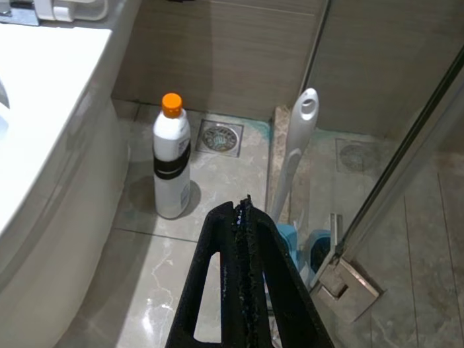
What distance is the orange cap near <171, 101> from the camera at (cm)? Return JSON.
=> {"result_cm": 63.7}
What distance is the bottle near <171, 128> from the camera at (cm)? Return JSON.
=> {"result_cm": 65.2}
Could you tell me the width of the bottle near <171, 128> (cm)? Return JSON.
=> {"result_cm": 5.9}
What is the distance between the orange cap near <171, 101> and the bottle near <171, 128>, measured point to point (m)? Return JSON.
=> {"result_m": 0.039}
